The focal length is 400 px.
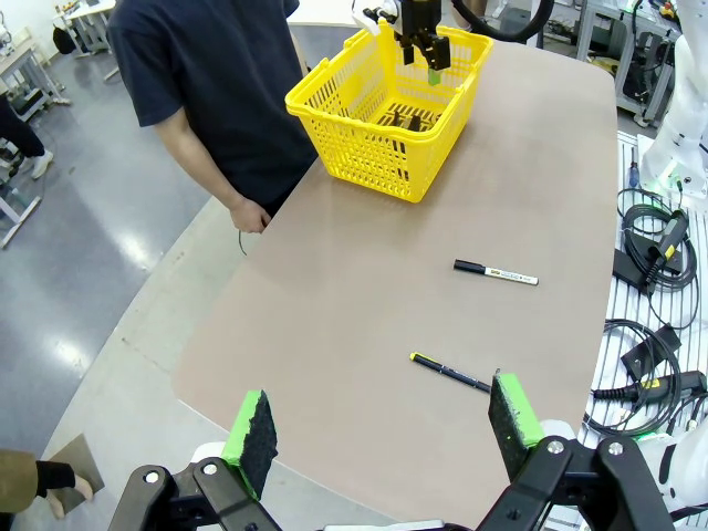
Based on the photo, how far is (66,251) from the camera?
202.0cm

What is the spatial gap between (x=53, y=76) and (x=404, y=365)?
5853mm

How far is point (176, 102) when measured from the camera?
2.129 feet

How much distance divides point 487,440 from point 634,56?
2931 millimetres

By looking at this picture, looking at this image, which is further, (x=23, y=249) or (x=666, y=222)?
(x=23, y=249)

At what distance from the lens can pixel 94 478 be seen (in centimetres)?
129.3

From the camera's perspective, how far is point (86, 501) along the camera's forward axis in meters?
1.233

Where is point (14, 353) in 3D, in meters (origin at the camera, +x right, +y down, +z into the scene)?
(-1.963, 0.489, 1.691)

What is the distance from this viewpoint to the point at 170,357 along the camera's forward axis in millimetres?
1565

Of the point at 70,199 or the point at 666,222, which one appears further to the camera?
the point at 70,199

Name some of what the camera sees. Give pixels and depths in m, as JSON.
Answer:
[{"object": "basket", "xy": [387, 111], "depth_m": 0.834}]

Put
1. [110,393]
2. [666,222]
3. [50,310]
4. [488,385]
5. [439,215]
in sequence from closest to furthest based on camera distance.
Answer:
[488,385] → [439,215] → [666,222] → [110,393] → [50,310]

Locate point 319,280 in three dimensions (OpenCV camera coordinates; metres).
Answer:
(-0.054, 0.018, 0.637)

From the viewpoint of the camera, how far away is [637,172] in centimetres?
84.2

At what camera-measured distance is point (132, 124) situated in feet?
8.634

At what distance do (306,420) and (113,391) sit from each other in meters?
1.442

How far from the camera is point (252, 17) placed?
0.641 metres

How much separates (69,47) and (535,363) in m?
5.927
